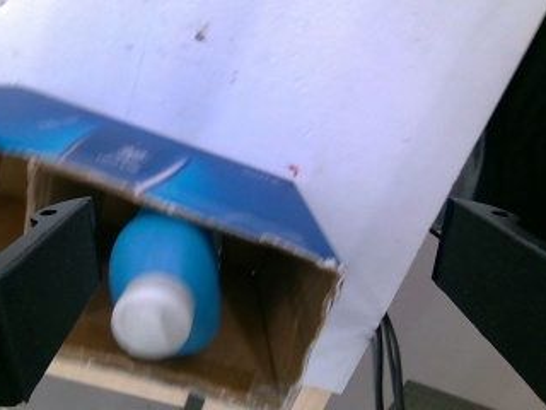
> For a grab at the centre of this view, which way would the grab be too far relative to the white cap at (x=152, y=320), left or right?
right
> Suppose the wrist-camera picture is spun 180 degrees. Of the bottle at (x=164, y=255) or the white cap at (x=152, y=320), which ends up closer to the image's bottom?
the bottle
